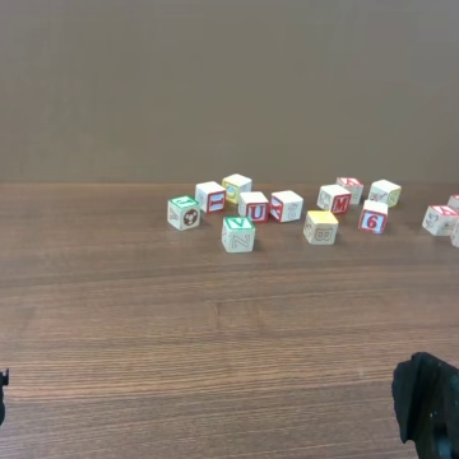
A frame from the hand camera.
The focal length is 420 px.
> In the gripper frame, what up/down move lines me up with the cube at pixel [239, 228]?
Down by 129 mm
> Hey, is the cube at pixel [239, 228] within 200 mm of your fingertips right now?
No
